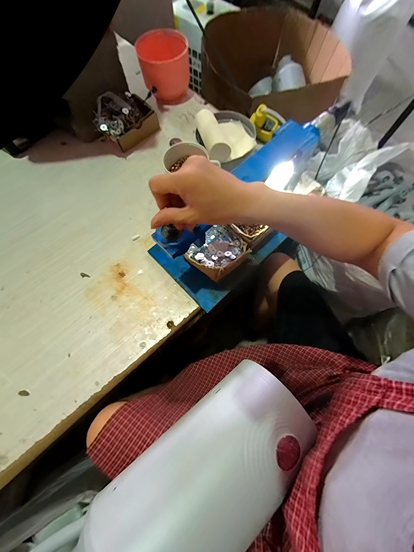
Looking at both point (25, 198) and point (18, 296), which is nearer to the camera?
point (18, 296)

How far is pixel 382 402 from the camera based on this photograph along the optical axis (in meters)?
0.240

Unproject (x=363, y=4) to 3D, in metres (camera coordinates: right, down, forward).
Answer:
(0.856, -1.486, 1.234)

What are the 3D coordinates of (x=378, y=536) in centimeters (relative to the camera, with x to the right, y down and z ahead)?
(11.8, 17.9, 15.5)

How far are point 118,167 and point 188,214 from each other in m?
0.483

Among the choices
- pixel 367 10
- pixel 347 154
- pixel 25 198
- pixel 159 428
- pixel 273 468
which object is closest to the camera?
pixel 273 468

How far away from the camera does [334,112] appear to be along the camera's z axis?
487mm

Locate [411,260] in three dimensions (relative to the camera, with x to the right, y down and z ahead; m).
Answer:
(0.236, -0.018, 0.260)

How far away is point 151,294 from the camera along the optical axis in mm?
504

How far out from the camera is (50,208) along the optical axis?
0.593 metres

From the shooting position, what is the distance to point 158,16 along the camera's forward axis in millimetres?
1000

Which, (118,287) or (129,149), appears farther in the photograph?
(129,149)

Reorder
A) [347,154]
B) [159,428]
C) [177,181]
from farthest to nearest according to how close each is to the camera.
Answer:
[347,154] > [159,428] > [177,181]

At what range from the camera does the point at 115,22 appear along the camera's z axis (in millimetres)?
1039

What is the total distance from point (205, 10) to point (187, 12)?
0.410 feet

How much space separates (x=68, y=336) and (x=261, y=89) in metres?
1.473

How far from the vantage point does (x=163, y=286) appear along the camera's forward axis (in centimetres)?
50.8

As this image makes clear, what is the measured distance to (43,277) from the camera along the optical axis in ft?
1.726

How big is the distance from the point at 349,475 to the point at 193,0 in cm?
212.4

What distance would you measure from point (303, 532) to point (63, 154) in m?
0.907

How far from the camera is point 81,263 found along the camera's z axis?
0.537m

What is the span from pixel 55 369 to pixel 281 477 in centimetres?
43.9

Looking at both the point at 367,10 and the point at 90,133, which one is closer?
the point at 90,133
